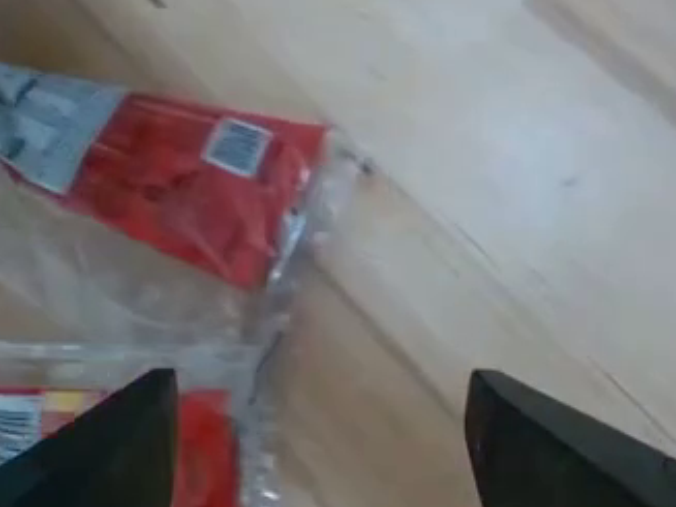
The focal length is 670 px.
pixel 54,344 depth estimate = 15.9 centimeters
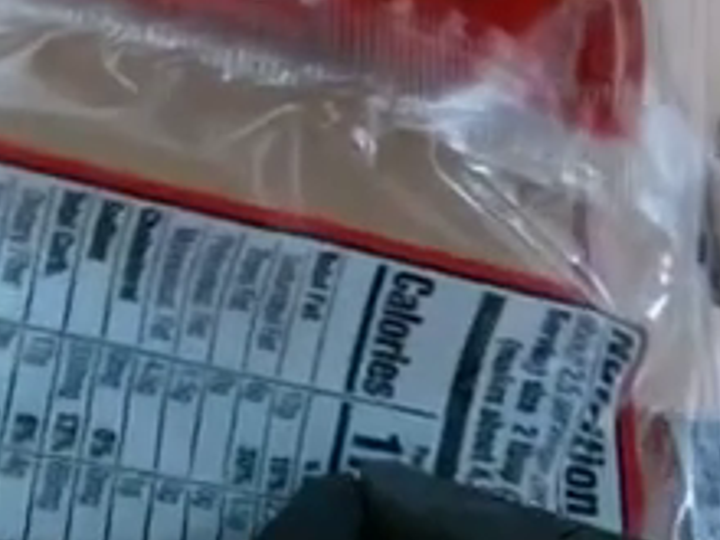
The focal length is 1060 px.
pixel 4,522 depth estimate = 9.5 centimeters
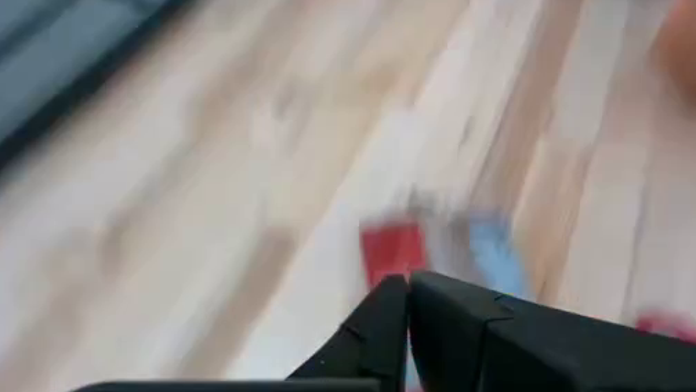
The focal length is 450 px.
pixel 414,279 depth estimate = 9.7 centimeters
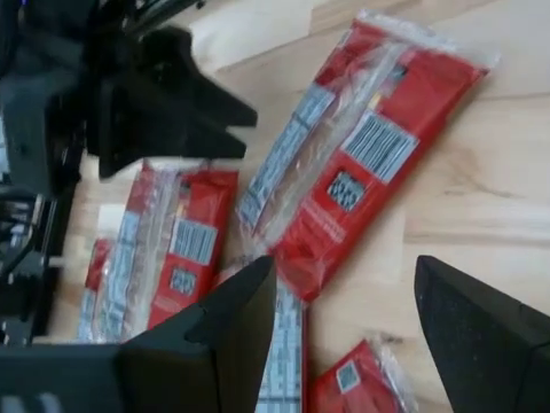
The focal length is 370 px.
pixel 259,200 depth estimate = 25.8 centimeters
